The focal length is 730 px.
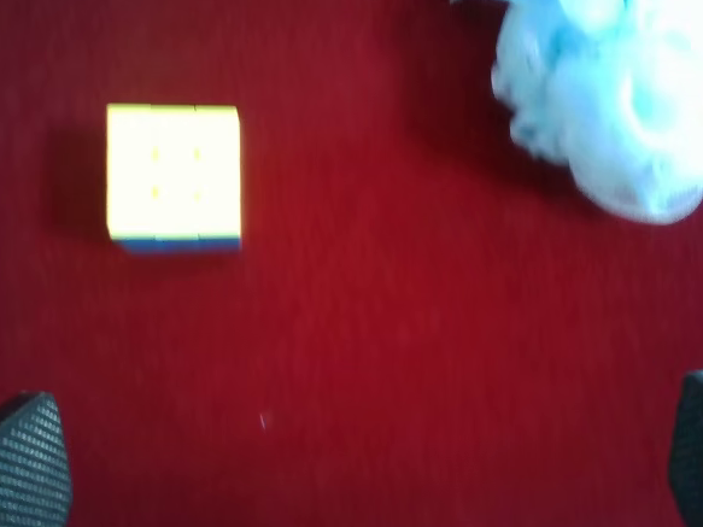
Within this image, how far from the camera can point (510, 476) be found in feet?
1.267

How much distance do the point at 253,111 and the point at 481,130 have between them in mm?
125

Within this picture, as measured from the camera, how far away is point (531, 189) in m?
0.407

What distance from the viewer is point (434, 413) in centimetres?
38.3

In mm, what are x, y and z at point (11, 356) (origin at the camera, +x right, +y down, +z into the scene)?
(-160, 44, 349)

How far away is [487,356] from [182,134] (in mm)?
193

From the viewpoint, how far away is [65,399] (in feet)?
1.153

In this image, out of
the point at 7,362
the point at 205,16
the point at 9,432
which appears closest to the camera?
the point at 9,432

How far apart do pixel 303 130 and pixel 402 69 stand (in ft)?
0.214

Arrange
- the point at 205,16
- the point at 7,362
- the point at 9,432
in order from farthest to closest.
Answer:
the point at 205,16, the point at 7,362, the point at 9,432

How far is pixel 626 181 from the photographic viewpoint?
347 mm

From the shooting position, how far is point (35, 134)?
36.3cm

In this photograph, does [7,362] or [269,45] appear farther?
[269,45]

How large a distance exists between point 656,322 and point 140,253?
0.917 feet

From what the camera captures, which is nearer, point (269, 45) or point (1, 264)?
point (1, 264)

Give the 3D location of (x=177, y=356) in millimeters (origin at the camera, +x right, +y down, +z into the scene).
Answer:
(-86, 46, 363)

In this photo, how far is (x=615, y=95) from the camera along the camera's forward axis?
1.021 ft

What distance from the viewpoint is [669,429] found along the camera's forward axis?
40.6 centimetres

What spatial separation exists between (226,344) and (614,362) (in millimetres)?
209

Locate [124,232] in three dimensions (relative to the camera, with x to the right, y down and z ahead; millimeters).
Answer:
(-96, -13, 313)

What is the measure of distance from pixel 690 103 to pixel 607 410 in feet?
0.556

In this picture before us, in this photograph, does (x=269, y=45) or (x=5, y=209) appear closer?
(x=5, y=209)

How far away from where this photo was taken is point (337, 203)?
1.268ft
